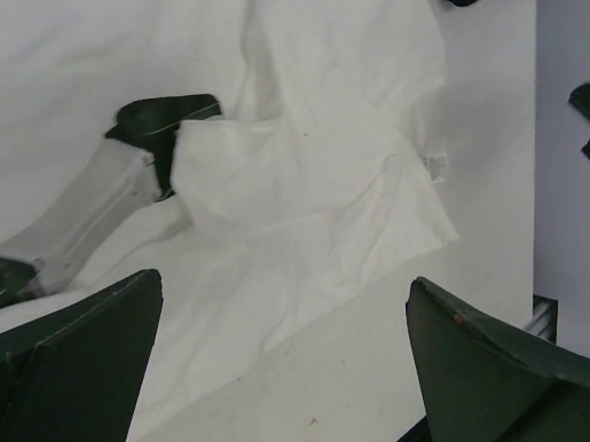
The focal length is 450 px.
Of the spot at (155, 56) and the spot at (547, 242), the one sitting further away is the spot at (547, 242).
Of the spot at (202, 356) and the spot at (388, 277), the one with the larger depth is the spot at (388, 277).
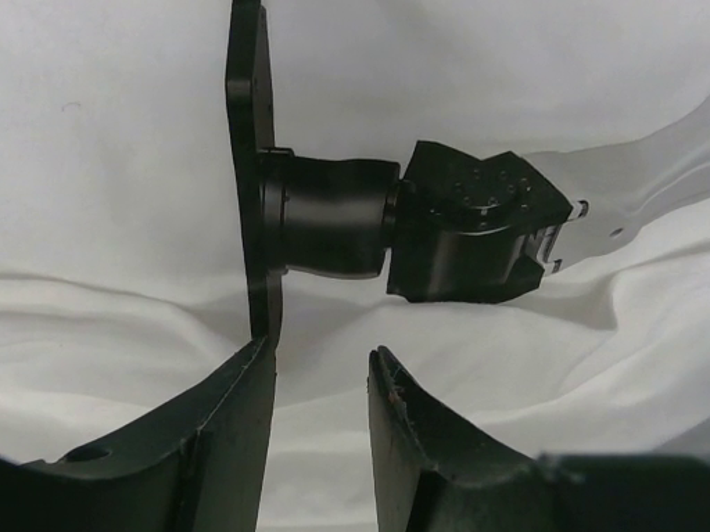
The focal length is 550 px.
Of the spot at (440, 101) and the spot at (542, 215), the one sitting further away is the spot at (542, 215).
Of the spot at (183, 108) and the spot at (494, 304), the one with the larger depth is the spot at (494, 304).
